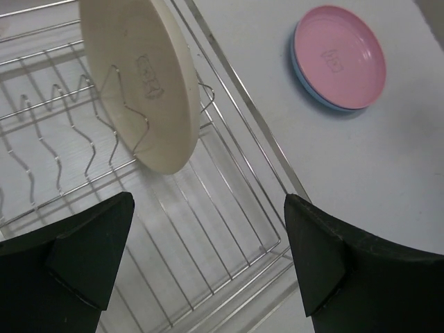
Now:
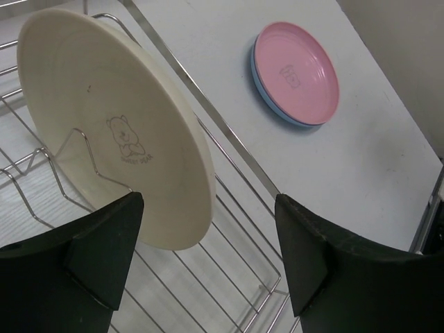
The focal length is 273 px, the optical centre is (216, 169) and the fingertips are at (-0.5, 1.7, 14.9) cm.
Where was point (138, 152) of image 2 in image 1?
[155, 87]
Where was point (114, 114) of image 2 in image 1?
[141, 53]
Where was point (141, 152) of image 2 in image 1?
[157, 87]
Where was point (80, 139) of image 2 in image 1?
[115, 75]
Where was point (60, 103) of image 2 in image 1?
[104, 43]
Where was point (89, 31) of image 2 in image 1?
out of view
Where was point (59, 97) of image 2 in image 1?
[103, 38]
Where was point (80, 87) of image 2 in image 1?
[120, 30]
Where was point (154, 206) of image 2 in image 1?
[161, 135]
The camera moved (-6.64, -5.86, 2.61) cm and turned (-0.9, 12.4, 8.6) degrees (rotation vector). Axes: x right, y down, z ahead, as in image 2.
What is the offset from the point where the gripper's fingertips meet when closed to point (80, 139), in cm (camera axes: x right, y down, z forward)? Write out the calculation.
In image 1: (115, 75)
Lens distortion: small
With the camera's turn undone = (115, 75) rotated by (0.9, -12.4, -8.6) degrees = (24, 82)
Disparity in y = 82 - 139 = -57 px
Pixels from centre = 82 - 169 = -87 px
Depth = (focal length * move down - pixels from centre * move ahead) / disparity = (273 * (-5.86) - (-87) * 2.61) / (-57) = (-1599.78 - (-227.07)) / (-57) = -1372.71 / (-57) = 24.1 cm
Right of the camera = (x - centre x) * depth / focal length = (80 - 216) * 24.1 / 273 = -12.0 cm
Down from the camera = (y - centre y) * depth / focal length = (139 - 169) * 24.1 / 273 = -2.6 cm
From the fingertips = (right, down, depth) - fingertips = (-12.0, -2.6, 24.1) - (-0.5, 1.7, 14.9) = (-11.5, -4.3, 9.2) cm
Between the fingers? no
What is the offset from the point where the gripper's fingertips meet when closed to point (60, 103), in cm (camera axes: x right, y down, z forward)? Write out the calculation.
In image 1: (104, 43)
Lens distortion: small
With the camera's turn undone = (104, 43) rotated by (0.9, -12.4, -8.6) degrees = (4, 46)
Disparity in y = 46 - 103 = -57 px
Pixels from centre = 46 - 169 = -123 px
Depth = (focal length * move down - pixels from centre * move ahead) / disparity = (273 * (-5.86) - (-123) * 2.61) / (-57) = (-1599.78 - (-321.03)) / (-57) = -1278.75 / (-57) = 22.4 cm
Right of the camera ≈ -13.0 cm
Down from the camera ≈ -5.5 cm
From the fingertips = (right, down, depth) - fingertips = (-13.0, -5.5, 22.4) - (-0.5, 1.7, 14.9) = (-12.5, -7.2, 7.5) cm
Between the fingers? no
